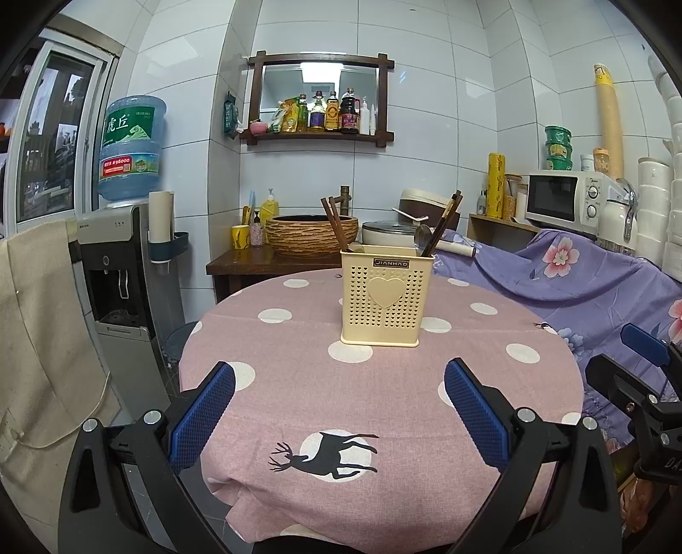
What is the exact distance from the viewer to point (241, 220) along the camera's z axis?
130.7 cm

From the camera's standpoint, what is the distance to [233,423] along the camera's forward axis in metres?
0.254

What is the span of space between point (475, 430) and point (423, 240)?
35.8 centimetres

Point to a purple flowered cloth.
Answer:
(576, 273)

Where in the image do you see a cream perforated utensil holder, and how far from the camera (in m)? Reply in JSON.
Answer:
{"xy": [385, 296], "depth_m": 0.402}

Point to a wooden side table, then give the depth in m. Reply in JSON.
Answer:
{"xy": [247, 262], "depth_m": 0.925}

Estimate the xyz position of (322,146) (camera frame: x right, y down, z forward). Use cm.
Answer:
(-9.3, -72.0, 121.2)

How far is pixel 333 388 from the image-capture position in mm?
331

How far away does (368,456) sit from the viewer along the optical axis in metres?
0.225

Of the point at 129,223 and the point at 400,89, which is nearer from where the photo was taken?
the point at 129,223

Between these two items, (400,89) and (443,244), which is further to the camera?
(400,89)

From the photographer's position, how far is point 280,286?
69.8 cm

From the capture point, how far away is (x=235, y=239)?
1.145 metres

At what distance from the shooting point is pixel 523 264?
85.1 cm

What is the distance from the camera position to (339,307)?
1.905 ft

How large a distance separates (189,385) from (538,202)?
1.382 meters

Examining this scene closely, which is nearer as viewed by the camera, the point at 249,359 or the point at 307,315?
the point at 249,359

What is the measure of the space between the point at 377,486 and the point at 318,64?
1.648m

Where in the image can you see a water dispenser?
(124, 273)

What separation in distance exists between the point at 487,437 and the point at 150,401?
122.3 centimetres

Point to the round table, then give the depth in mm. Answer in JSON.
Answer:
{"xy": [299, 384], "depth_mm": 335}

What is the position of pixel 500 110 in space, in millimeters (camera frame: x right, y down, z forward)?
(997, -1095, 1121)
